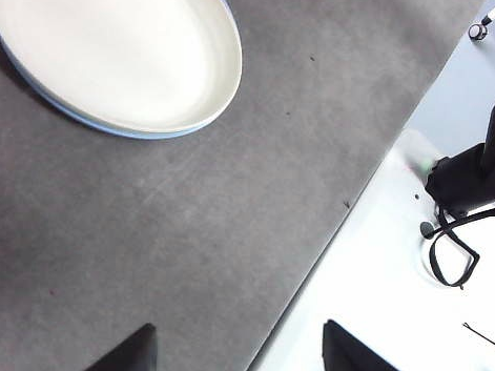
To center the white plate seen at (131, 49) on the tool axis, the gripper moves 0.093m left and 0.065m up.
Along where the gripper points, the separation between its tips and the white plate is 0.322m.
